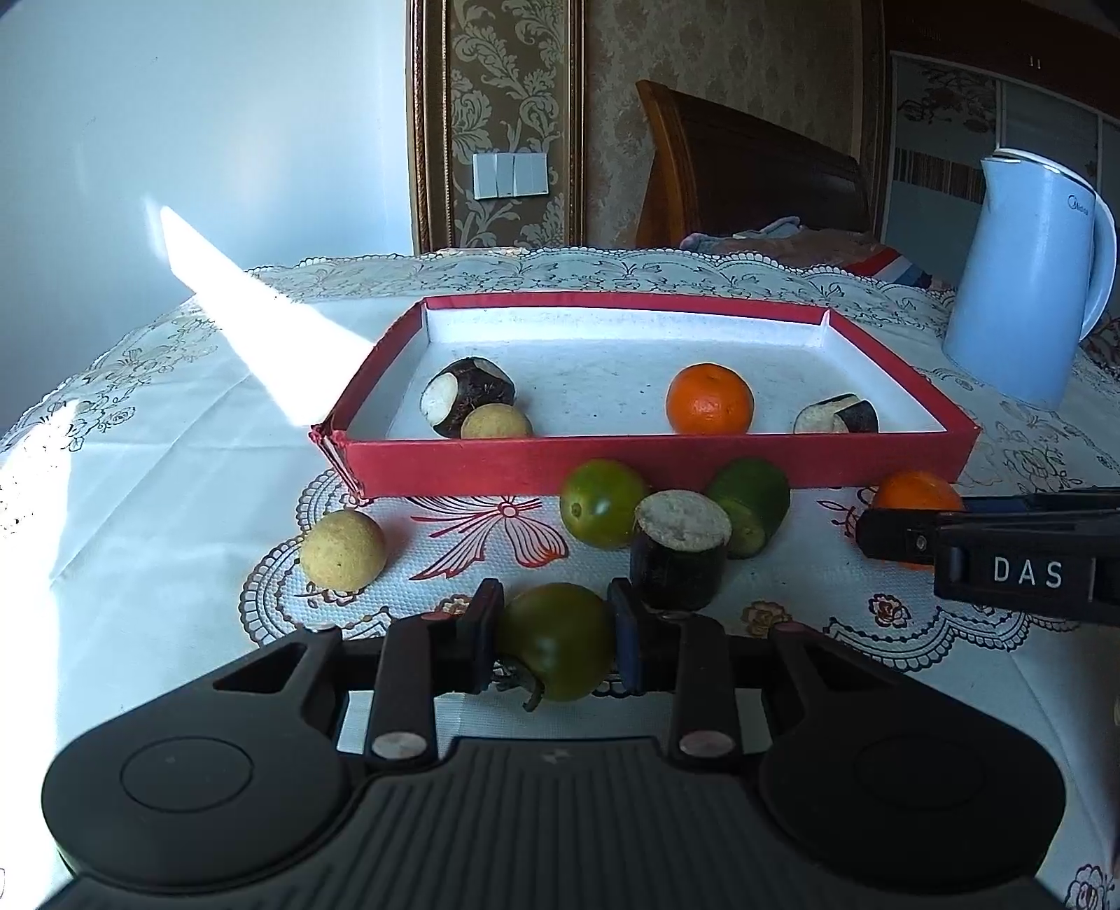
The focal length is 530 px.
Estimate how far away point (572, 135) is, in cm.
94.5
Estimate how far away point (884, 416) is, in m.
0.287
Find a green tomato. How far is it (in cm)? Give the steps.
Pixel: (600, 494)
Edge pixels: (584, 543), (617, 461)
Size in pixels = √((617 − 584)² + (543 − 461)²) = 88 px
True size ≈ 3.1 cm
Depth = focal length × true size ÷ size in pixels = 530 × 3.1 ÷ 88 = 18.7 cm
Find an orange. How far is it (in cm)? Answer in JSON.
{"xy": [709, 400], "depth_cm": 23.2}
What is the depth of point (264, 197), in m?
0.682
